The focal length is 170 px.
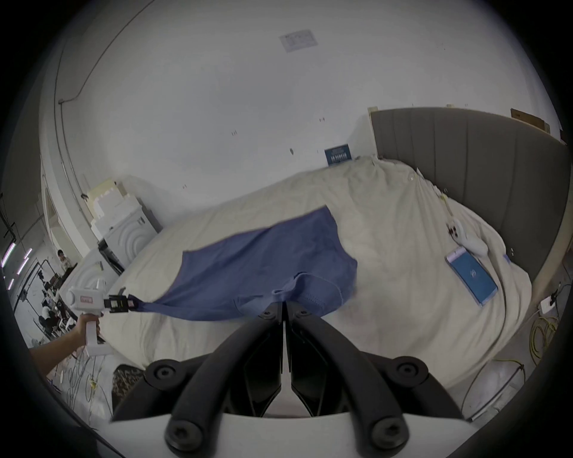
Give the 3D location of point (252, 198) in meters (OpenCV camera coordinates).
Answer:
(-0.215, -0.195, 1.050)

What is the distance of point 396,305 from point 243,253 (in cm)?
46.7

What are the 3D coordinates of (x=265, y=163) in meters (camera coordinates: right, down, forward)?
(-0.159, -0.481, 1.179)

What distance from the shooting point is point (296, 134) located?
104.9 centimetres

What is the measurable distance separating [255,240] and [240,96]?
1.025 metres

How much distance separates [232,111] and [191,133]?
38.0 centimetres

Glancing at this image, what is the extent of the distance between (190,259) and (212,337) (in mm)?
421

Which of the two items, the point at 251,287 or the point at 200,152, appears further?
the point at 200,152

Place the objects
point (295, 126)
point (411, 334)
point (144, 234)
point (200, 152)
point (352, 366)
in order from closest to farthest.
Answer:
point (352, 366), point (411, 334), point (295, 126), point (200, 152), point (144, 234)

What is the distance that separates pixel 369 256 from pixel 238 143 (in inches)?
45.08

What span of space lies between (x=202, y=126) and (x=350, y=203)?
1.190m

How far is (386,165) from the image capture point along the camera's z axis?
0.708 metres

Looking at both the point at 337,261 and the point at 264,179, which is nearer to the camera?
the point at 337,261

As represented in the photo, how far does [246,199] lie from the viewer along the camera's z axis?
109.2 centimetres

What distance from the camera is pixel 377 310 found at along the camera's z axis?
26.8 cm

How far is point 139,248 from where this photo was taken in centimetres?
122.0

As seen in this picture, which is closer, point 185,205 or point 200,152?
point 200,152

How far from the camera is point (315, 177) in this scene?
0.949m

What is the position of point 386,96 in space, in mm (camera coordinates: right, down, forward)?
(695, -931, 804)

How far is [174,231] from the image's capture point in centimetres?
116.3

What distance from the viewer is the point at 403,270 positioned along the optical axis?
30.5cm

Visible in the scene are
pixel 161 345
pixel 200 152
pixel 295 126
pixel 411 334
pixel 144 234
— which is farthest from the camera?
pixel 144 234

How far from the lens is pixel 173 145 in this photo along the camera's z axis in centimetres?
109.8
